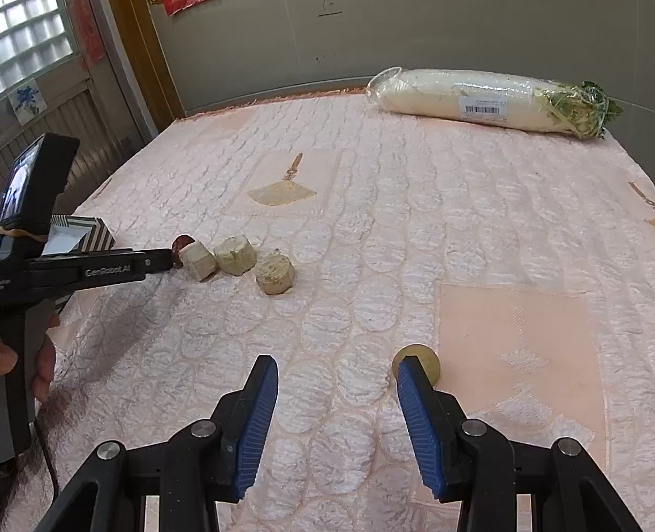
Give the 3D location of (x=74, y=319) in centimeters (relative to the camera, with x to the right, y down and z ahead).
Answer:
(-24.4, 4.8, 24.5)

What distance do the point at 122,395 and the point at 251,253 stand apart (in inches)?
5.59

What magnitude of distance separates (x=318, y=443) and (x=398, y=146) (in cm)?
30.9

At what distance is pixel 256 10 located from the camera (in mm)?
567

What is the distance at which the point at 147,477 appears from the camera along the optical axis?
60mm

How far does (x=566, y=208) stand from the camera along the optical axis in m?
0.226

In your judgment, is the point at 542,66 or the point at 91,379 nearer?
the point at 91,379

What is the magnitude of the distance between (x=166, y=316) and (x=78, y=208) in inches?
16.37

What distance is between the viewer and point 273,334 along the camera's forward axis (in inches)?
7.77

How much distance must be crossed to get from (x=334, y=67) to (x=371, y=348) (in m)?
0.673

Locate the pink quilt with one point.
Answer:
(435,202)

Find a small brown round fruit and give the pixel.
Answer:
(431,361)

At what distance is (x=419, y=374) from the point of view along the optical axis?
0.101 m

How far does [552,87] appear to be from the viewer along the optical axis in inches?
11.02

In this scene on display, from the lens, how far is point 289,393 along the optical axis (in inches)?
6.55

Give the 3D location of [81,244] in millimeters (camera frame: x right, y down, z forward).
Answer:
(-261, -27, 278)

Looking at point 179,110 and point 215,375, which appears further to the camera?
point 179,110

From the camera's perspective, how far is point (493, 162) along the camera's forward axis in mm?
292
